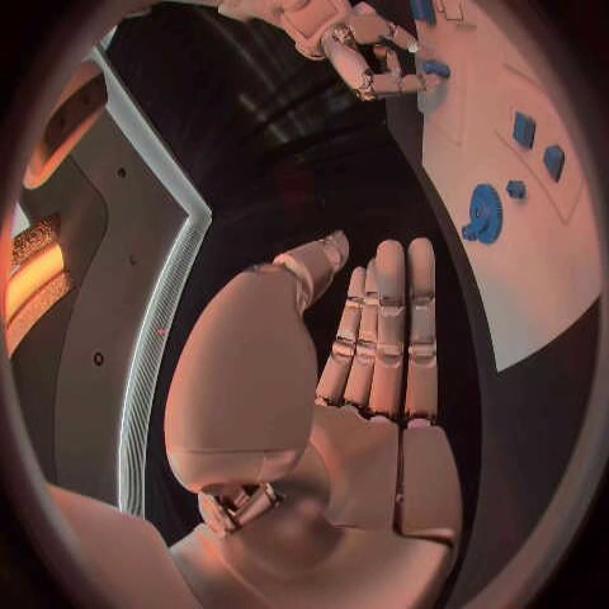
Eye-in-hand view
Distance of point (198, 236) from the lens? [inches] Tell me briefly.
The camera sees point (198, 236) at a depth of 66.5 in.

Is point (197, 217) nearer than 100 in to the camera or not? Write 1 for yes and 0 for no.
1

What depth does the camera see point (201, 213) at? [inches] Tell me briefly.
Seen from the camera, point (201, 213) lies at a depth of 69.1 in.

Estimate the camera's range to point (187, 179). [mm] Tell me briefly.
The distance between the lens and point (187, 179) is 1695 mm.

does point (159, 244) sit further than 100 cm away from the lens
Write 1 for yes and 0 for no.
1

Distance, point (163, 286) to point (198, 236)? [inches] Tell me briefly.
As the crow flies, point (163, 286) to point (198, 236) is 23.6 in.

